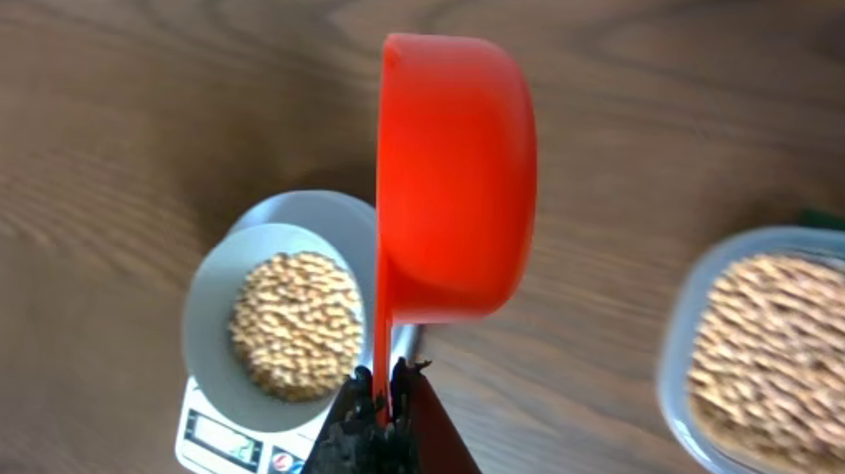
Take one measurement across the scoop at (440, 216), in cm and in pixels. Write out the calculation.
True span ≈ 2.8 cm
Edges: (378, 215), (532, 218)
Apparent span = √((532 - 378)² + (218 - 215)²) = 154 px
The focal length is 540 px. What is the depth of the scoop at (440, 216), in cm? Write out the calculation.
Distance from the camera = focal length × true span / apparent span = 540 × 2.8 / 154 = 9.8 cm
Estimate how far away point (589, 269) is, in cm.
32.6
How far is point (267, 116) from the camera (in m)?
0.428
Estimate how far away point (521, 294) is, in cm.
33.8
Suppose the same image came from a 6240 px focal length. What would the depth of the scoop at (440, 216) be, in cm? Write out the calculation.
Distance from the camera = focal length × true span / apparent span = 6240 × 2.8 / 154 = 113.5 cm
